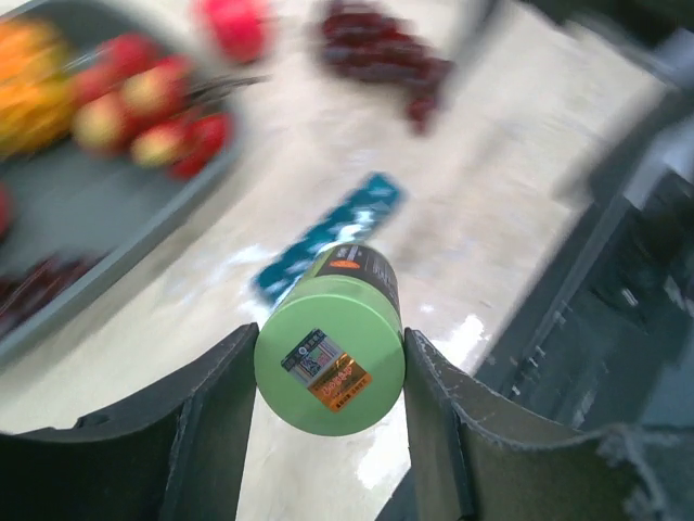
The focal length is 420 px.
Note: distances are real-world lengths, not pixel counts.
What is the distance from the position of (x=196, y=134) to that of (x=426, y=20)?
1.122ft

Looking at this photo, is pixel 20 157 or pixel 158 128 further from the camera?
pixel 20 157

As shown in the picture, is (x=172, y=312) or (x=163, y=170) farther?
(x=163, y=170)

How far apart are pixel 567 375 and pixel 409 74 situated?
35.2 cm

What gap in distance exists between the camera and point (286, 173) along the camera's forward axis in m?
0.444

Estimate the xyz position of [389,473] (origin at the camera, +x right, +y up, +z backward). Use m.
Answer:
(0.031, -0.183, -0.367)

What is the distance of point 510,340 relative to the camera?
42.0 cm

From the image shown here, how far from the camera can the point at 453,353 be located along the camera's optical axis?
0.408 m

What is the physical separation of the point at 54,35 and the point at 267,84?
212 millimetres

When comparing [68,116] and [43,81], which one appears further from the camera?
[68,116]

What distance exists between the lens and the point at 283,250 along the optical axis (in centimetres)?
41.7

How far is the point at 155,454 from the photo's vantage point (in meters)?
0.061

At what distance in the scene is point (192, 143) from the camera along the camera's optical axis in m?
0.379

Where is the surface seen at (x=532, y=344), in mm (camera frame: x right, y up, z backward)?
(179, -80, -420)

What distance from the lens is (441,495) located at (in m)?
0.076

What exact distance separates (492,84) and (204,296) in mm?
419

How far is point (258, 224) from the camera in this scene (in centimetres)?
42.3

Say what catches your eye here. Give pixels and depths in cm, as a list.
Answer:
- pill bottle (328, 375): 13.3 cm
